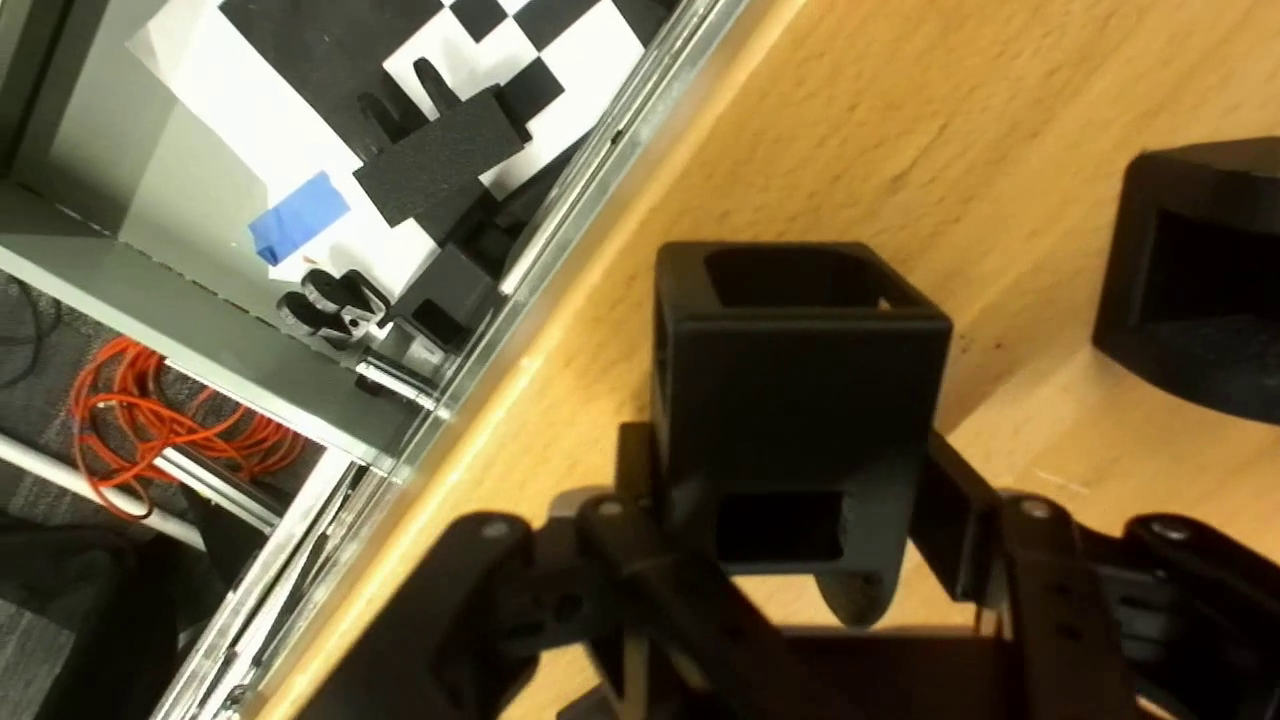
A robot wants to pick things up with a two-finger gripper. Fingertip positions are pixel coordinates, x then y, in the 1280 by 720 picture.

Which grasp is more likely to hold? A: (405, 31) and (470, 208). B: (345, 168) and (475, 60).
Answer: B

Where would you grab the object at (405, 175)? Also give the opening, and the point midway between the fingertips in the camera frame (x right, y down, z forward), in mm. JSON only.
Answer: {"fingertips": [[355, 102], [533, 165]], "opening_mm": 89, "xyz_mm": [-97, -113, 361]}

